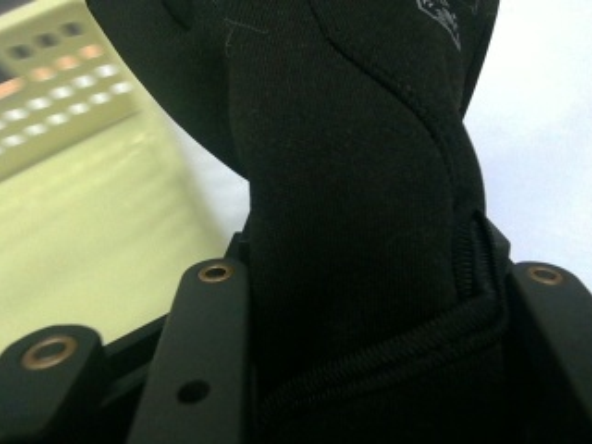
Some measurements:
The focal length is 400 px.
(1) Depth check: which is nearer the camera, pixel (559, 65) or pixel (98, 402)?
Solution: pixel (98, 402)
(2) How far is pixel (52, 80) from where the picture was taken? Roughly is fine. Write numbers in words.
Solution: twenty-four centimetres
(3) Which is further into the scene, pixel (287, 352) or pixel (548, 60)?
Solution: pixel (548, 60)
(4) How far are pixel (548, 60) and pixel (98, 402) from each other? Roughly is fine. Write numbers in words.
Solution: thirty-one centimetres
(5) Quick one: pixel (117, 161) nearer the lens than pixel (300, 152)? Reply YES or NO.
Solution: NO
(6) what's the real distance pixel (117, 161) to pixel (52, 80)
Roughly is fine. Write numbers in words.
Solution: six centimetres
